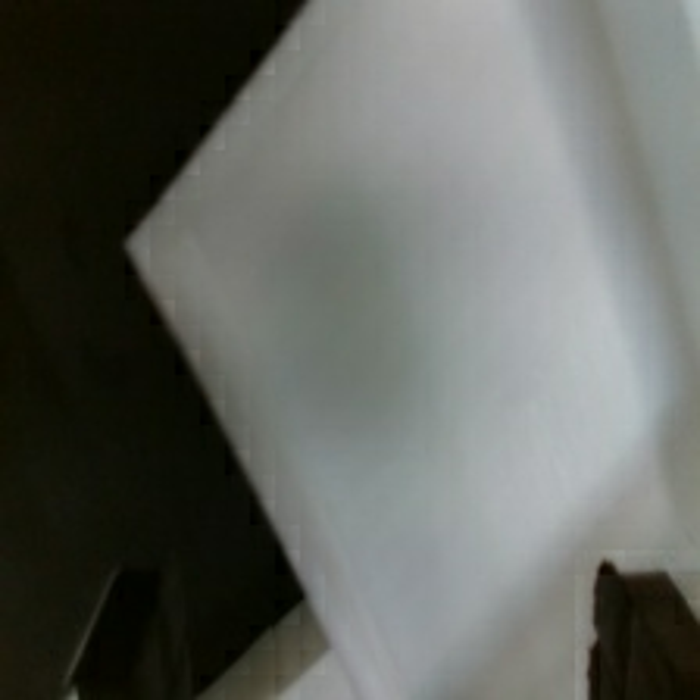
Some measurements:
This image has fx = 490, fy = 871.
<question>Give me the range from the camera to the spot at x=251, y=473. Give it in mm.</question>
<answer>214</answer>
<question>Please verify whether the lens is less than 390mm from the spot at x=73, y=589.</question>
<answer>Yep</answer>
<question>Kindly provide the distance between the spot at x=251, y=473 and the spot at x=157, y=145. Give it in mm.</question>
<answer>84</answer>
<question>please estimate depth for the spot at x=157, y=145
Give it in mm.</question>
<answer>189</answer>
